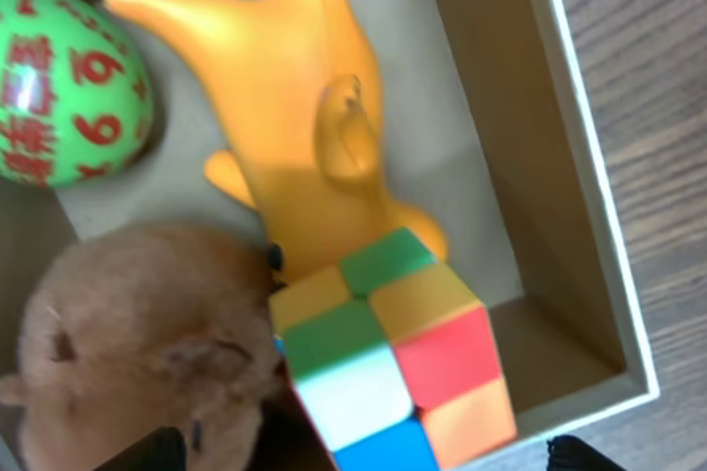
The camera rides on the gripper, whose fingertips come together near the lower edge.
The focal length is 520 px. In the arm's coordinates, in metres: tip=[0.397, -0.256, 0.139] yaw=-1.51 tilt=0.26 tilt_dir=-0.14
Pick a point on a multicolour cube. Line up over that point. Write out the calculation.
Multicolour cube: pixel (378, 320)
Spot straight below the gripper: (358, 386)
Offset right in the image ≈ 0.006 m
Offset up in the image ≈ 0.014 m
Image right, in the arm's axes = (cos(yaw), sin(yaw)) = (cos(-1.51), sin(-1.51)) = (0.061, -0.998)
Image up, in the arm's axes = (-sin(yaw), cos(yaw)) = (0.998, 0.061)
Move = offset right · image right + offset up · image up = 0.006 · (0.061, -0.998) + 0.014 · (0.998, 0.061) = (0.014, -0.005) m
New position = tip + move = (0.397, -0.256) + (0.014, -0.005) = (0.411, -0.261) m
Distance to move = √(0.014² + (-0.005)²) = 0.015 m
Lined up before moving (within 0.02 m)? 0.015 < 0.02, so yes
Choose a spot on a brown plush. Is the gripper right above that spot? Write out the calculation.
Brown plush: pixel (147, 346)
Spot straight below the gripper: (358, 386)
Offset right in the image ≈ -0.058 m
Offset up in the image ≈ 0.003 m
Image right, in the arm's axes = (cos(yaw), sin(yaw)) = (cos(-1.51), sin(-1.51)) = (0.061, -0.998)
Image up, in the arm's axes = (-sin(yaw), cos(yaw)) = (0.998, 0.061)
Move = offset right · image right + offset up · image up = -0.058 · (0.061, -0.998) + 0.003 · (0.998, 0.061) = (-0.001, 0.058) m
New position = tip + move = (0.397, -0.256) + (-0.001, 0.058) = (0.396, -0.198) m
Distance to move = √((-0.001)² + 0.058²) = 0.058 m
Lined up (within 0.02 m)? 0.058 ≥ 0.02, so no
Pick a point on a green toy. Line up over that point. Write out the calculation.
Green toy: pixel (38, 79)
Spot straight below the gripper: (358, 386)
Offset right in the image ≈ -0.096 m
Offset up in the image ≈ 0.077 m
Image right, in the arm's axes = (cos(yaw), sin(yaw)) = (cos(-1.51), sin(-1.51)) = (0.061, -0.998)
Image up, in the arm's axes = (-sin(yaw), cos(yaw)) = (0.998, 0.061)
Move = offset right · image right + offset up · image up = -0.096 · (0.061, -0.998) + 0.077 · (0.998, 0.061) = (0.071, 0.101) m
New position = tip + move = (0.397, -0.256) + (0.071, 0.101) = (0.468, -0.155) m
Distance to move = √(0.071² + 0.101²) = 0.123 m
Lined up before moving (within 0.02 m)? 0.123 ≥ 0.02, so no
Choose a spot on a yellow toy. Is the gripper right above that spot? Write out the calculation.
Yellow toy: pixel (274, 48)
Spot straight below the gripper: (358, 386)
Offset right in the image ≈ -0.025 m
Offset up in the image ≈ 0.088 m
Image right, in the arm's axes = (cos(yaw), sin(yaw)) = (cos(-1.51), sin(-1.51)) = (0.061, -0.998)
Image up, in the arm's axes = (-sin(yaw), cos(yaw)) = (0.998, 0.061)
Move = offset right · image right + offset up · image up = -0.025 · (0.061, -0.998) + 0.088 · (0.998, 0.061) = (0.086, 0.030) m
New position = tip + move = (0.397, -0.256) + (0.086, 0.030) = (0.483, -0.226) m
Distance to move = √(0.086² + 0.030²) = 0.091 m
Lined up (within 0.02 m)? 0.091 ≥ 0.02, so no
